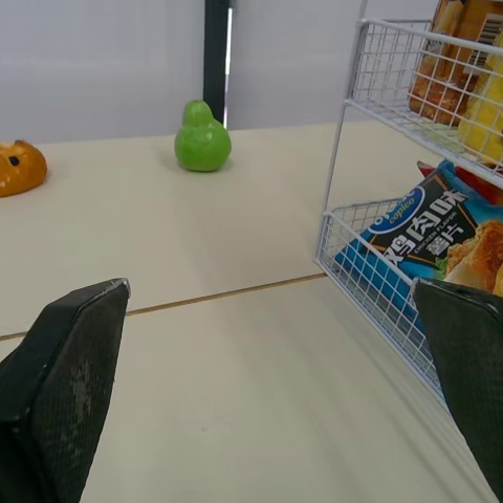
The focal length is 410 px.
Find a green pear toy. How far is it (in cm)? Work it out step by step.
Location: (201, 138)
Edge pixels: (203, 101), (203, 171)
Size in pixels = 171 - 101 = 70 px
Real size: about 8.8 cm
Distance = focal length * real size / size in pixels = 410 * 8.8 / 70 = 51.5 cm
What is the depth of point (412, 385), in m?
0.283
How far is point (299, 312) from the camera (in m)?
0.336
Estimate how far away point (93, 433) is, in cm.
7.5
